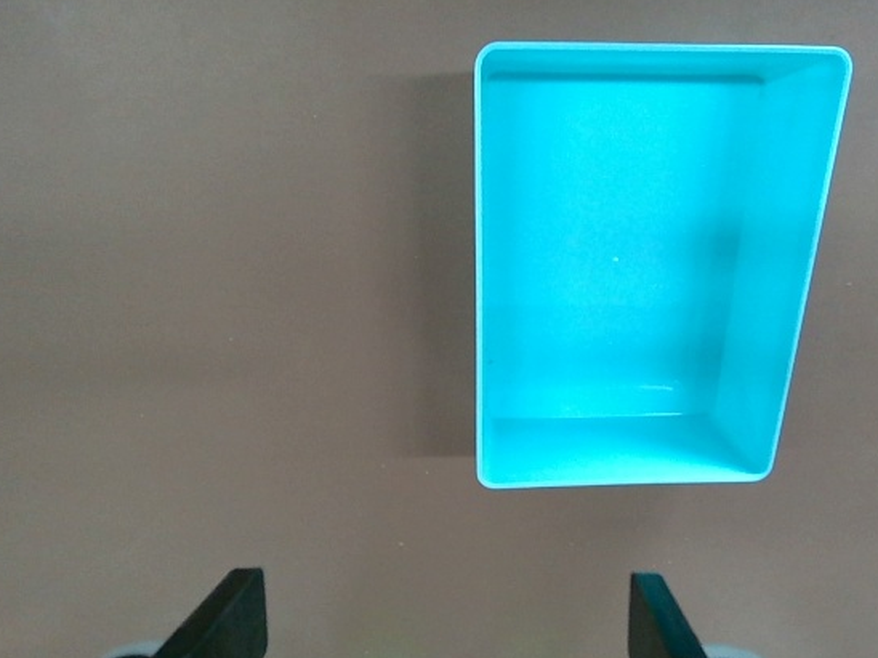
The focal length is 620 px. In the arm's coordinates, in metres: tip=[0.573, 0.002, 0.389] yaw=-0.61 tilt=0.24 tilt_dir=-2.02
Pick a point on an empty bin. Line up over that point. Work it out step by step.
Empty bin: pixel (750, 263)
Spot straight below the gripper: (457, 272)
Error right in the image ≈ 0.246 m
Error up in the image ≈ 0.008 m
Image right, in the arm's axes = (cos(yaw), sin(yaw)) = (cos(-0.61), sin(-0.61)) = (0.820, -0.573)
Image up, in the arm's axes = (-sin(yaw), cos(yaw)) = (0.573, 0.820)
Move = error right × image right + error up × image up = 0.246 × (0.820, -0.573) + 0.008 × (0.573, 0.820) = (0.206, -0.134) m
Target = tip + move = (0.573, 0.002) + (0.206, -0.134) = (0.779, -0.132) m
Distance to move = √(0.206² + (-0.134)²) = 0.246 m
Already lined up (within 0.02 m)? 0.246 ≥ 0.02, so no
